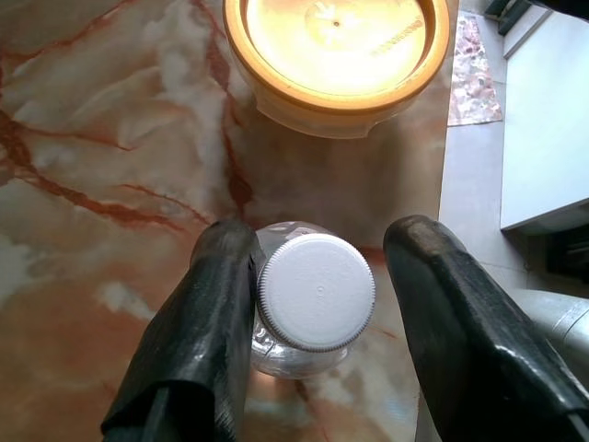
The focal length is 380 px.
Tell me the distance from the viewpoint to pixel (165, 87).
25.3 centimetres
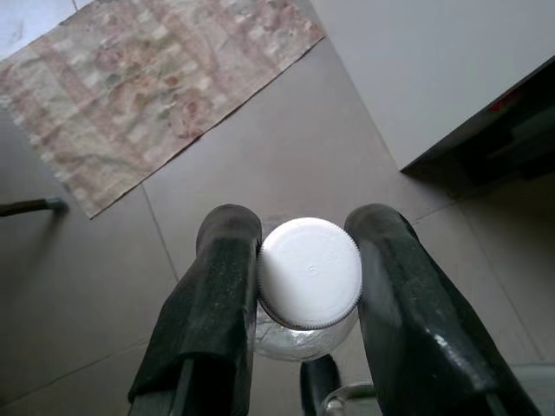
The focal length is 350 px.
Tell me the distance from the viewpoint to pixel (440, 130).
54.4 centimetres
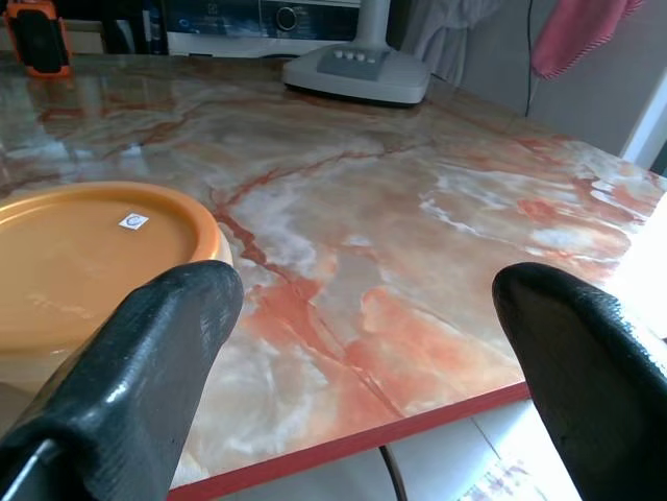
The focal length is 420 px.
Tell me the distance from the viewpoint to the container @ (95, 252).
21.0 centimetres
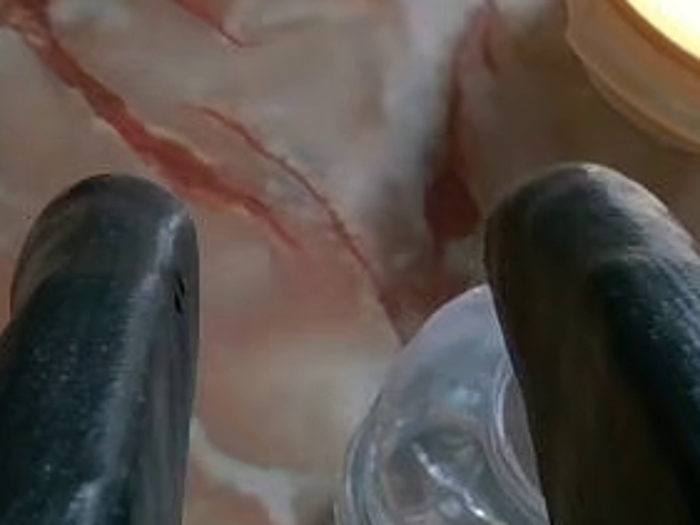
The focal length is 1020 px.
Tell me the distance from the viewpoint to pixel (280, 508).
24.3 centimetres
